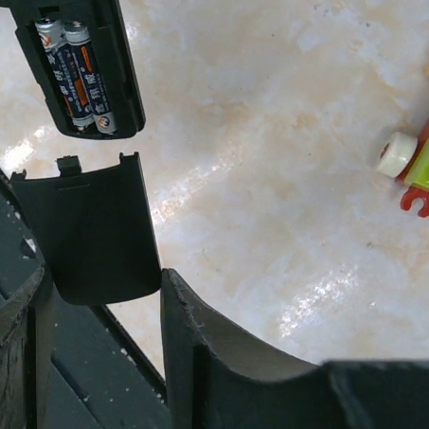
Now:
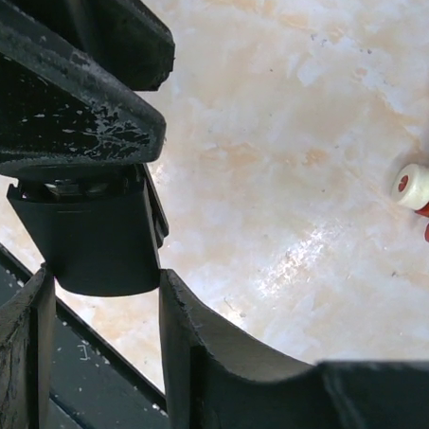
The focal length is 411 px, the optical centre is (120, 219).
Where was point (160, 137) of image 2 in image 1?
moved
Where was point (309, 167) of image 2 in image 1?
[298, 130]
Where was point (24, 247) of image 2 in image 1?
hidden
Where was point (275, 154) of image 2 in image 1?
[267, 115]
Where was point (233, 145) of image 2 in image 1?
[229, 102]
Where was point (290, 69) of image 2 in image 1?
[290, 35]
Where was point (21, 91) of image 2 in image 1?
moved
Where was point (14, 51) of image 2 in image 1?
moved
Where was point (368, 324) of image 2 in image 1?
[339, 292]
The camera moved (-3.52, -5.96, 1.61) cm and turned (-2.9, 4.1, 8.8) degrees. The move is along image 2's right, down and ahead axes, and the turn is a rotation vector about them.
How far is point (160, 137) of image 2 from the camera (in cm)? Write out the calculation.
Match in image 1: it moved, so can't triangulate
Depth: about 7.6 cm
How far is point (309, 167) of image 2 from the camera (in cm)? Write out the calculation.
Match in image 1: (298, 130)
Lens distortion: small
With the camera's turn undone = (298, 130) rotated by (2.9, -4.1, -8.8) degrees = (249, 87)
Parallax in y = 87 - 167 = -80 px
Pixels from centre = 87 - 219 = -132 px
Depth = (focal length * move down - pixels from centre * move ahead) / parallax = (411 * (-5.96) - (-132) * 1.61) / (-80) = (-2449.56 - (-212.52)) / (-80) = -2237.04 / (-80) = 28.0 cm
